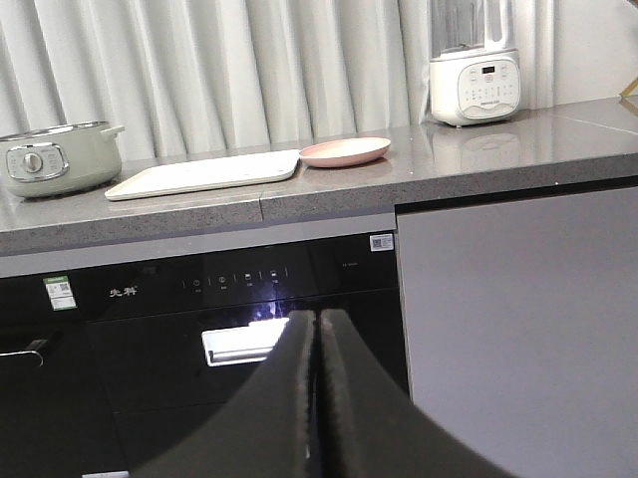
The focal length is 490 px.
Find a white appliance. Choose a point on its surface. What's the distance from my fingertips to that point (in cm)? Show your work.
Where the fingertips would meet: at (317, 347), depth ≈ 12.0 cm
White appliance: at (475, 72), depth ≈ 115.9 cm
Forward = object depth − fingertip depth = 115.9 − 12.0 = 103.9 cm
Right of the fingertips ≈ 36.9 cm
Down from the fingertips ≈ -38.6 cm
Straight-line distance = √(forward² + right² + down²) = √(103.9² + 36.9² + (-38.6)²) = 116.8 cm
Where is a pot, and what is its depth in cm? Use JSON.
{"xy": [58, 159], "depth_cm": 102.6}
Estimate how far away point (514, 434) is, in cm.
96.6
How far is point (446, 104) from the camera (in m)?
1.21
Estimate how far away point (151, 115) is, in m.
1.46
